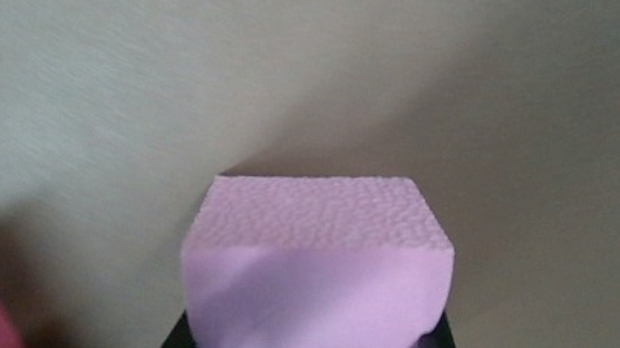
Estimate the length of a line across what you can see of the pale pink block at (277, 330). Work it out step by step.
Physical size ~ 5.3 cm
Opposite edges: (194, 330), (429, 330)
Size in pixels = 429 - 194 = 235 px
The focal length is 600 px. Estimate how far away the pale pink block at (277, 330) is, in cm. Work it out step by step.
Distance from the camera = focal length * physical size / size in pixels = 600 * 5.3 / 235 = 13.5 cm
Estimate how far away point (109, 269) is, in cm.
19.1
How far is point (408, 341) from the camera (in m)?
0.138
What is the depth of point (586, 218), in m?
0.194
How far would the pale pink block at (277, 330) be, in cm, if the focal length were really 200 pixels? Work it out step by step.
Distance from the camera = focal length * physical size / size in pixels = 200 * 5.3 / 235 = 4.5 cm
